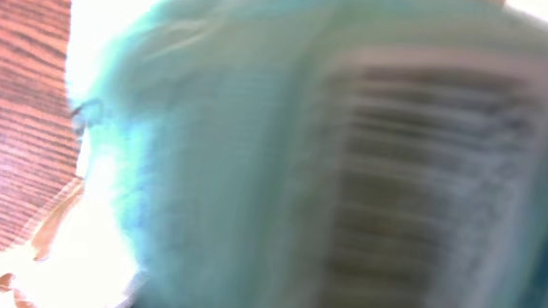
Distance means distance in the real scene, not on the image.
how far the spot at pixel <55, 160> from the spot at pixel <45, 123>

~0.015 m

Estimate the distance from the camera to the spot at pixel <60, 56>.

~0.110 m

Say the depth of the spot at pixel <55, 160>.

~0.121 m

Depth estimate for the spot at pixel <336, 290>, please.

~0.075 m

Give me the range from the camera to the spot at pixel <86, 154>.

~0.118 m

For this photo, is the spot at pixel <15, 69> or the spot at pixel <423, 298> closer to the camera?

the spot at pixel <423, 298>

